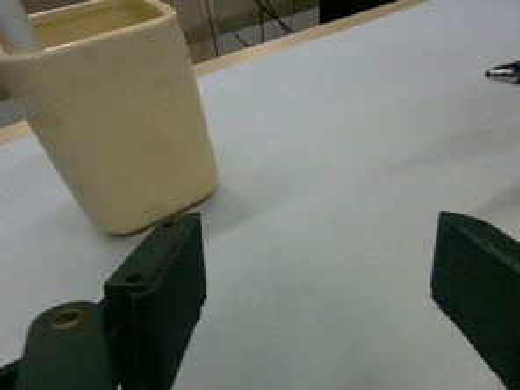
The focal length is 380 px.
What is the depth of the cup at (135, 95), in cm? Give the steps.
Physical span ~ 8.1 cm
Endpoints: (28, 124), (195, 79)
Apparent span = sqrt((195 - 28)**2 + (124 - 79)**2) = 173 px
Depth = focal length * physical span / apparent span = 380 * 8.1 / 173 = 17.8 cm
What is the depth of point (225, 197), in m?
0.25
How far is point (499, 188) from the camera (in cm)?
23.3
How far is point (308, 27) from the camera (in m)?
1.83
